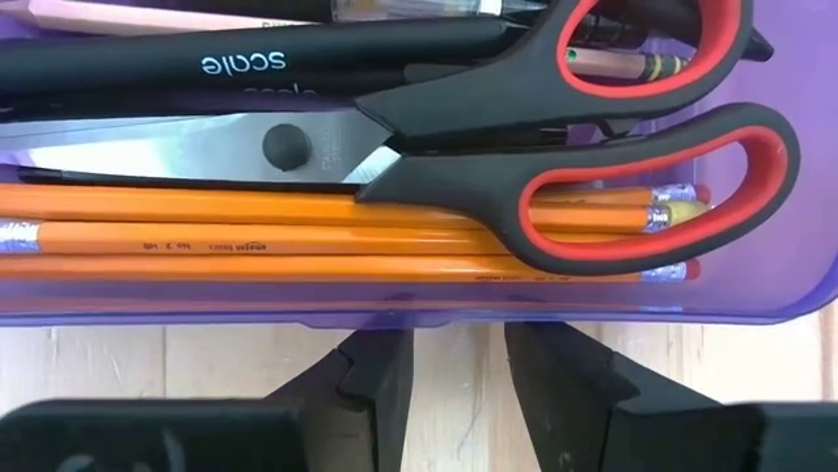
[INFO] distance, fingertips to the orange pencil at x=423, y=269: 2.1 cm
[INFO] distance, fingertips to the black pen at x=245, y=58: 7.5 cm
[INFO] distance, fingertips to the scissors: 5.1 cm
